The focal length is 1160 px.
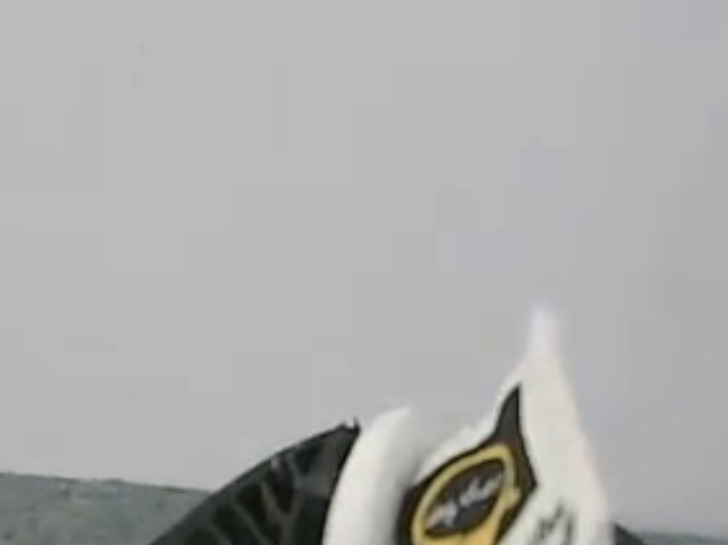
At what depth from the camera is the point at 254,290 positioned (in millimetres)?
547

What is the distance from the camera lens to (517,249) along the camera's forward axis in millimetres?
509

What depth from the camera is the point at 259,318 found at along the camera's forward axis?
21.80 inches

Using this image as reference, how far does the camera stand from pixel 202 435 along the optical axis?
1.943 ft

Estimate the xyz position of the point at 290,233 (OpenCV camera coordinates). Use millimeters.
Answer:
(-33, -17, 528)

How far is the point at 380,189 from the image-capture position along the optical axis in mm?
510

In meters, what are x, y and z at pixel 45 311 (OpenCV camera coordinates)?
(-0.150, 0.018, 0.576)

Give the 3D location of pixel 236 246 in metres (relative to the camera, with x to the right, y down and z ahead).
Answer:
(-0.057, -0.012, 0.537)

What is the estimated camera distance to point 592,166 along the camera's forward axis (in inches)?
18.90

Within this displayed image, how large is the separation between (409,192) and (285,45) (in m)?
0.082

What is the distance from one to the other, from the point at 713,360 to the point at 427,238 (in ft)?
0.459

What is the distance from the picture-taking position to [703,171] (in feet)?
1.527

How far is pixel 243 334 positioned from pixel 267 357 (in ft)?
0.053

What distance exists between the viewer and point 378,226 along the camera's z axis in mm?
519

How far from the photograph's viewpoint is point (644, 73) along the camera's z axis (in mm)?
453

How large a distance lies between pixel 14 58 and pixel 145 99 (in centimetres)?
5.8

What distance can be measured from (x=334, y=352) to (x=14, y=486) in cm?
19.2
